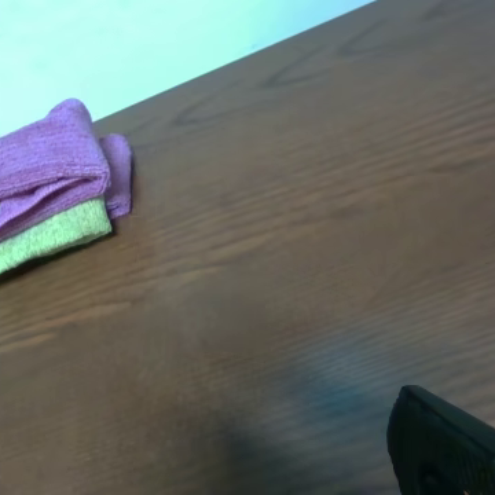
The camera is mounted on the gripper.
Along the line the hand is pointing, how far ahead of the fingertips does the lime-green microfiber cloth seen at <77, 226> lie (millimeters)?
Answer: Around 276 millimeters forward.
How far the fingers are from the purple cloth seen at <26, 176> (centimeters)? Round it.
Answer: About 30 centimeters from the purple cloth seen at <26, 176>.
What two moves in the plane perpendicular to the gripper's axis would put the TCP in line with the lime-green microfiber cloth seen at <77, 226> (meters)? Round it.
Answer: The sideways and vertical offset from the gripper's axis to the lime-green microfiber cloth seen at <77, 226> is 0.09 meters left and 0.08 meters down.
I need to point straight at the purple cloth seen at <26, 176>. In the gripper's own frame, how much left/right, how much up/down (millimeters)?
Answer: To center the purple cloth seen at <26, 176> on the tool axis, the gripper moves 123 millimeters left and 33 millimeters down.
